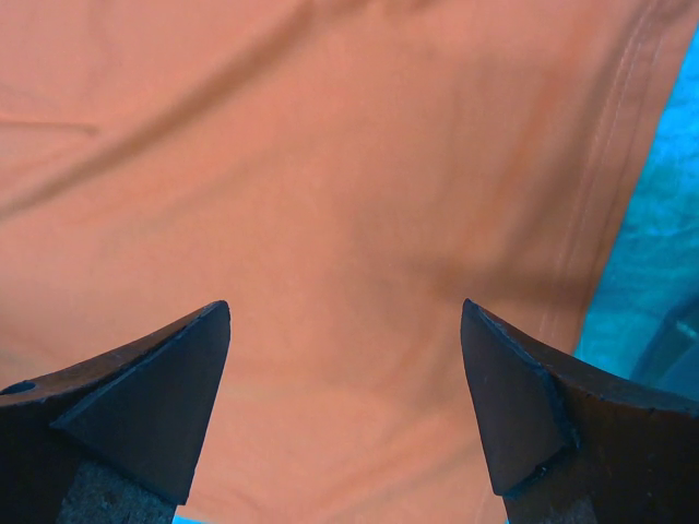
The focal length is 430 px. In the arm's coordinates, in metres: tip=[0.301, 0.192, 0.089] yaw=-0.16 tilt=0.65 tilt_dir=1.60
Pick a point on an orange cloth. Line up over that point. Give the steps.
Orange cloth: at (343, 168)
Where the gripper would land: (371, 261)
Error right in the picture ≈ -0.015 m
Error up in the picture ≈ 0.047 m
Picture right, in the arm's axes = (cos(yaw), sin(yaw)) = (cos(-0.16), sin(-0.16)) = (0.987, -0.159)
Picture up, in the arm's axes = (-sin(yaw), cos(yaw)) = (0.159, 0.987)
Move = error right × picture right + error up × picture up = -0.015 × (0.987, -0.159) + 0.047 × (0.159, 0.987) = (-0.007, 0.049) m
New position = tip + move = (0.301, 0.192) + (-0.007, 0.049) = (0.294, 0.241) m
Distance to move = √((-0.007)² + 0.049²) = 0.049 m
Lined up to begin with (within 0.02 m)? 0.049 ≥ 0.02, so no
